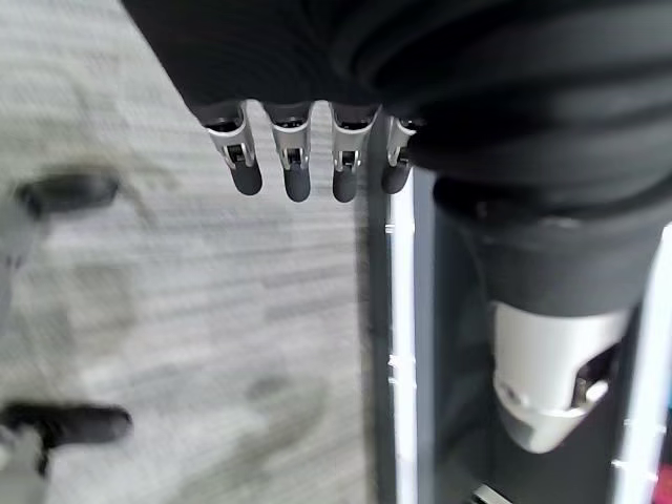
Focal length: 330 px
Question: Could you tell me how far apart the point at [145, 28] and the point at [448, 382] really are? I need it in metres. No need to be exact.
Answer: My estimate is 0.76 metres.

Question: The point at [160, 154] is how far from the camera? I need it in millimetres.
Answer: Looks like 518 millimetres.

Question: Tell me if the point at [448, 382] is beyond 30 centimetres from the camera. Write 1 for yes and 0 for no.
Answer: 1

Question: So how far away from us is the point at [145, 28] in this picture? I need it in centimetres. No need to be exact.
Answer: It's 7 centimetres away.

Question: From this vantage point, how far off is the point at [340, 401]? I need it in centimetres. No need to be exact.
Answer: I'd say 77 centimetres.

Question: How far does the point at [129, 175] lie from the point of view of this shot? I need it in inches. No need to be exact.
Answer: The depth is 20 inches.

